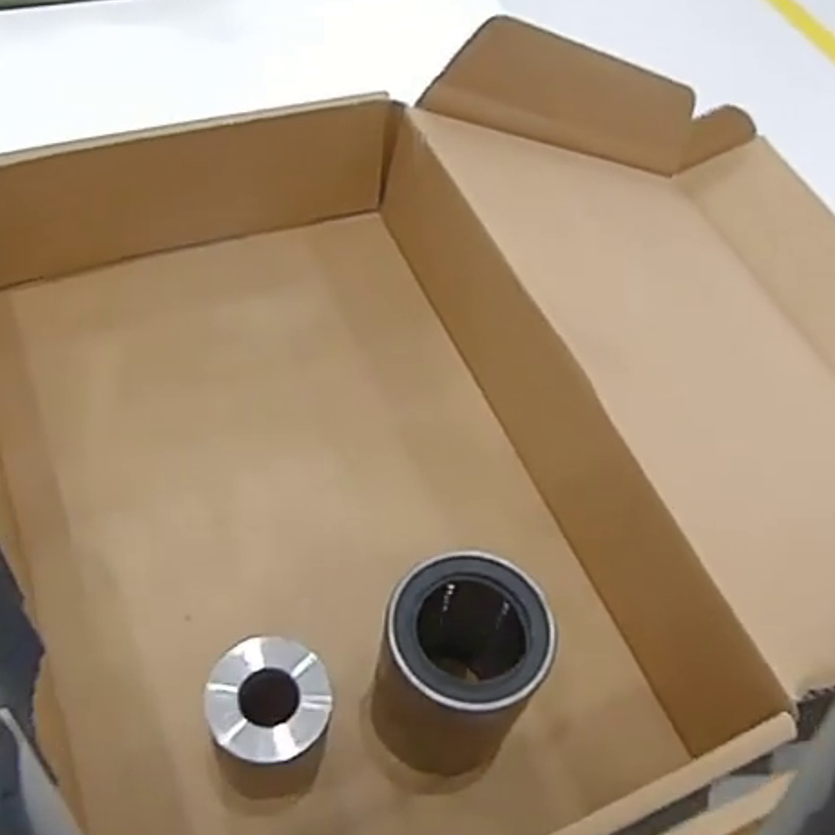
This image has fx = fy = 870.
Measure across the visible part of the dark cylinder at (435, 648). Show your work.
Actual size ≈ 4.7 cm
Endpoints: (386, 616), (522, 706)
Size in the image = sqrt((522 - 386)^2 + (706 - 616)^2) = 163 px
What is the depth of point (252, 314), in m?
0.40
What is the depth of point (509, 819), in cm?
29.4
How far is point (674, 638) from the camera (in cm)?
30.8
